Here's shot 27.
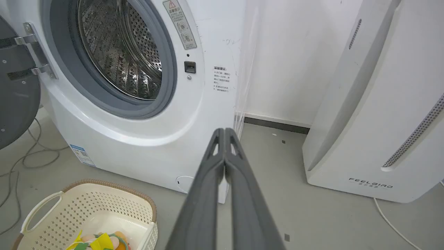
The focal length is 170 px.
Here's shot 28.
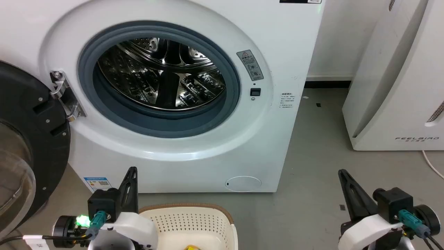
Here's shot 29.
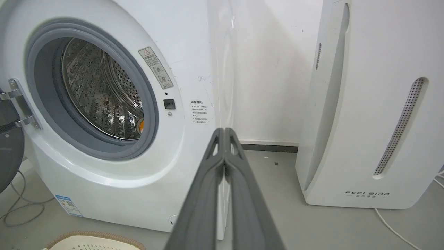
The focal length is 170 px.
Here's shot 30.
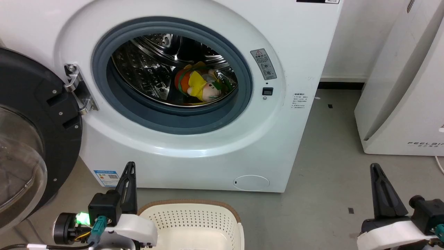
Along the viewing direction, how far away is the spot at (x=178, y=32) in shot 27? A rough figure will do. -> Roughly 0.30 metres.
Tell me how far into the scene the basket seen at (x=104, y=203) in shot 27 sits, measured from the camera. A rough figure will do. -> About 0.54 metres from the camera.
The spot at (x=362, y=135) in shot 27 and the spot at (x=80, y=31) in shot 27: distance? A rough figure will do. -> That's roughly 0.83 metres.
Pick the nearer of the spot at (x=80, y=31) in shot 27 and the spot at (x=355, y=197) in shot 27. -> Pretty sure it's the spot at (x=80, y=31) in shot 27.
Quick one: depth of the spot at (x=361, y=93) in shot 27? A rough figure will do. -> Roughly 0.44 metres from the viewpoint.
